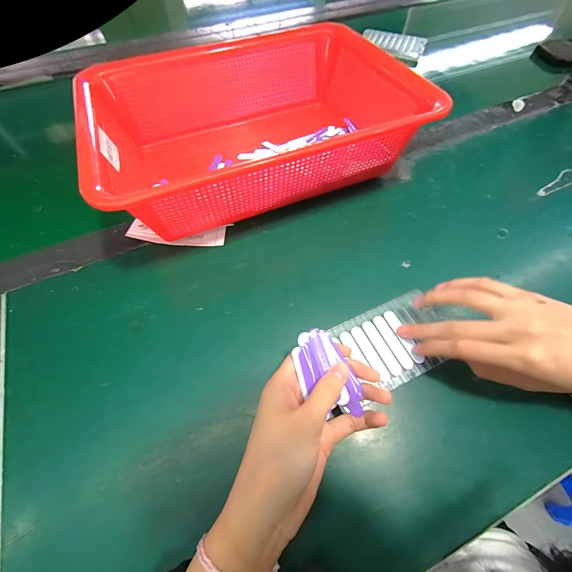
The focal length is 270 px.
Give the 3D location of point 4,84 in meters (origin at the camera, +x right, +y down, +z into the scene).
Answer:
(-0.520, -0.372, 0.507)

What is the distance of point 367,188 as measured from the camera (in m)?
0.36

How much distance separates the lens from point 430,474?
209 mm

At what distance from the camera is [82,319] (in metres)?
0.27

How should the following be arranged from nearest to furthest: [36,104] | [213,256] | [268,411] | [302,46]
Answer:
[268,411] → [213,256] → [302,46] → [36,104]

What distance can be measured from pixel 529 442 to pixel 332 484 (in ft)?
0.54

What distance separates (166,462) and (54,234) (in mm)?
288

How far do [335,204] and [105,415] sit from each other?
31.7 cm

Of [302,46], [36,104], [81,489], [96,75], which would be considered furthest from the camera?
[36,104]

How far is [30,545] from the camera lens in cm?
19.1

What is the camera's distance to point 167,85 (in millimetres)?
389

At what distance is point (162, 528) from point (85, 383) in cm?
12.9

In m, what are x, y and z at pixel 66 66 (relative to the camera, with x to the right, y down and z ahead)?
(-0.432, -0.431, 0.539)

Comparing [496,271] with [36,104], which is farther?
[36,104]

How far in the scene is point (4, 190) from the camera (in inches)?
15.05

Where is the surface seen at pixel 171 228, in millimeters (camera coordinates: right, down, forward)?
(-117, -58, 280)

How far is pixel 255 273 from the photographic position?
0.951 feet

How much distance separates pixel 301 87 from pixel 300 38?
58mm

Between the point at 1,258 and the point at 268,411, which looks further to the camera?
the point at 1,258

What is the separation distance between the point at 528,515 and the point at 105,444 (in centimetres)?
130.9

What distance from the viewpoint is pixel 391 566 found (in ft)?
0.60

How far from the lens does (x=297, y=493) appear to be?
145 mm

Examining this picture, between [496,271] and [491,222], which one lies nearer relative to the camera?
[496,271]
